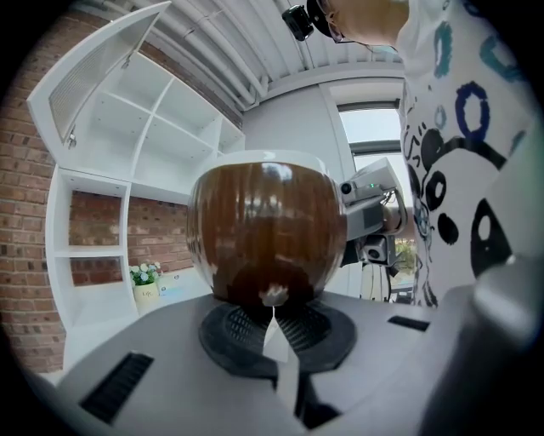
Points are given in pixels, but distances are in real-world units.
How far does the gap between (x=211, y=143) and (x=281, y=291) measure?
947 mm

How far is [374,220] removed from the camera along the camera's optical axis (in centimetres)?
11.2

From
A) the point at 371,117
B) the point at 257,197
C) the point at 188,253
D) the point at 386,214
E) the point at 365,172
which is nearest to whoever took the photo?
the point at 257,197

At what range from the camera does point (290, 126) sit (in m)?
1.20

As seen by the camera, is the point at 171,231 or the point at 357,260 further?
the point at 171,231

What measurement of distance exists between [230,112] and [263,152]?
1859 mm

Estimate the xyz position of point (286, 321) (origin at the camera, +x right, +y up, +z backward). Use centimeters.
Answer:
(1.0, -8.1, -8.4)

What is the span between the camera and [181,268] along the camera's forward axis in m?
0.75

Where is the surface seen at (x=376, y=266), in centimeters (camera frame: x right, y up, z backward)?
(86.4, -41.8, -86.1)

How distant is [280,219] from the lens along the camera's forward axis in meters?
0.06

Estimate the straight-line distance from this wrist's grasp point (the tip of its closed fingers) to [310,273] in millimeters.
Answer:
49

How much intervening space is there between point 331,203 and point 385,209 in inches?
5.51

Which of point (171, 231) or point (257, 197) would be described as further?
point (171, 231)

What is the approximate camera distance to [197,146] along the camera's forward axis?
655 mm

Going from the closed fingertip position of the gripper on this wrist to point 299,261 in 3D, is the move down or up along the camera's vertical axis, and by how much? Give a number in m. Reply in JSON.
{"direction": "up", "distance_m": 0.030}

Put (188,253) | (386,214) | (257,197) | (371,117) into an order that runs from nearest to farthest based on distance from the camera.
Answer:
1. (257,197)
2. (386,214)
3. (188,253)
4. (371,117)

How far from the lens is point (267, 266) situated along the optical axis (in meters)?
0.06

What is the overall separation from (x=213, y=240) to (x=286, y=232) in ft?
0.13

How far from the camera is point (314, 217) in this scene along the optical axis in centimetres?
6.6

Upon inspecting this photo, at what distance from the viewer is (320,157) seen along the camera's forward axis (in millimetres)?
1067

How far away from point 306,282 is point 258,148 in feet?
4.92

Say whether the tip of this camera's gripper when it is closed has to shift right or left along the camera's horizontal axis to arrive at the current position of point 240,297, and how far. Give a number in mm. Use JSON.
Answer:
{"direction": "left", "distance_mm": 28}

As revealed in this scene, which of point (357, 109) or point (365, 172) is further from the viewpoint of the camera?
point (357, 109)

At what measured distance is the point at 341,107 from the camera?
4.046 ft

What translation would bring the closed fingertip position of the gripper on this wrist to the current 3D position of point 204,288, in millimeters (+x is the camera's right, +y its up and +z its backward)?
(-455, -415, -612)

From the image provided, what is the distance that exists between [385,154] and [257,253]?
176.4 cm

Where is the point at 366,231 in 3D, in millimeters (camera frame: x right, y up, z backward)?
(93, -14, -110)
